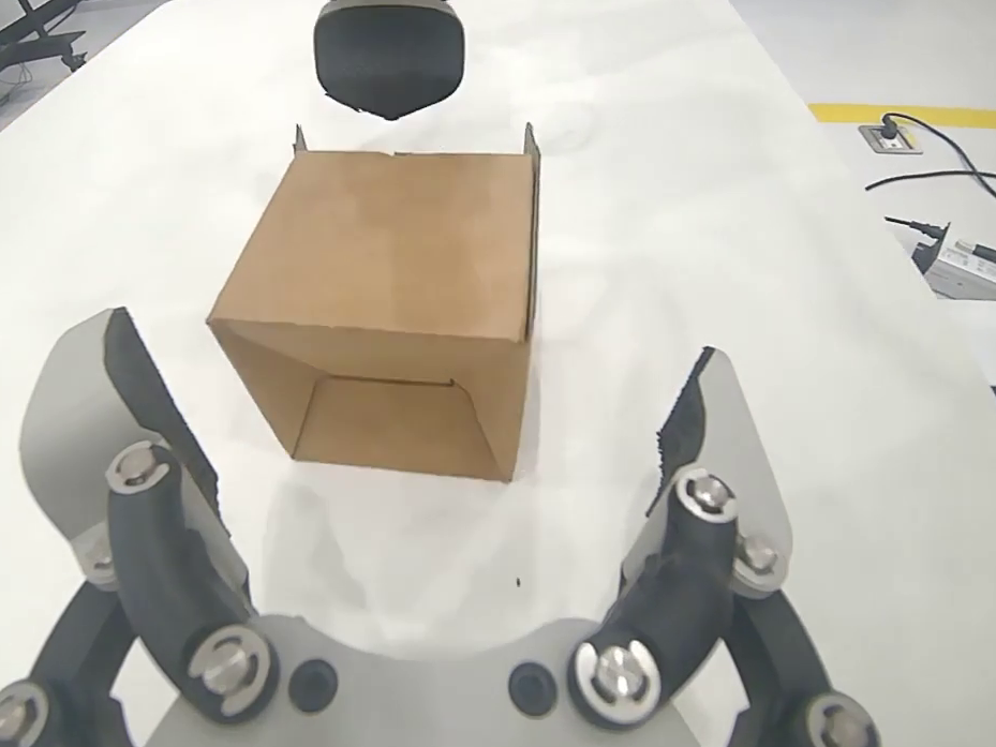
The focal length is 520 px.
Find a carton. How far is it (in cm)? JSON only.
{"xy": [389, 256], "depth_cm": 13.9}
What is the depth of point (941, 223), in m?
1.032
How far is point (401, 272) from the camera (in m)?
0.134
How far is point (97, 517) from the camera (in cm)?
8.0
